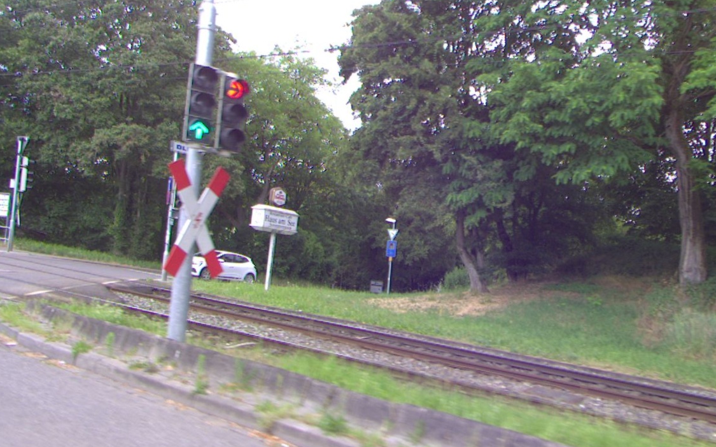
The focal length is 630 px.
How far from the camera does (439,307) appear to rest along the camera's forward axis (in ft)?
64.0

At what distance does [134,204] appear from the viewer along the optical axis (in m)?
35.2

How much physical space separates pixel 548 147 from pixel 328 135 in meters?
31.8

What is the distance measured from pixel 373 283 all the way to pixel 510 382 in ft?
137

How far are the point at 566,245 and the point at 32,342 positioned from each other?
22240 millimetres

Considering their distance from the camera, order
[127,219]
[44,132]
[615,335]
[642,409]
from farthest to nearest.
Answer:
1. [127,219]
2. [44,132]
3. [615,335]
4. [642,409]

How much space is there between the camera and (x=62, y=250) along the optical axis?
2950cm

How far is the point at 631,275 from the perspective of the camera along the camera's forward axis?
21.2m

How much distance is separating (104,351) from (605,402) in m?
7.06

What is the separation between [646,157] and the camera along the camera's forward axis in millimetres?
17366

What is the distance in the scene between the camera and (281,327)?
45.7ft

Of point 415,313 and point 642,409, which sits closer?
point 642,409

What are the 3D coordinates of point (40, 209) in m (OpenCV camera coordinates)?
(-15.72, -0.55, 34.22)

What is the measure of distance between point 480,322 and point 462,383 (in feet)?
24.9

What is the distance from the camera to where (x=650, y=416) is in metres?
8.70

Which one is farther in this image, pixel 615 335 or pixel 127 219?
pixel 127 219

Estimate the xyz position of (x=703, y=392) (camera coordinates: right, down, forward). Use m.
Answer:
(6.37, 3.00, 10.69)

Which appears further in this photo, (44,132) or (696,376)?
(44,132)

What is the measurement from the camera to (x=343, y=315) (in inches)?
642

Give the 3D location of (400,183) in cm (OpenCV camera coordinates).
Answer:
(153, -132, 2181)

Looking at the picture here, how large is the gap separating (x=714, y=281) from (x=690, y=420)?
9.49 m

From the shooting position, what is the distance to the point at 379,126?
19.4 metres

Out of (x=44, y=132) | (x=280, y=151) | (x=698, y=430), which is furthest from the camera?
(x=280, y=151)
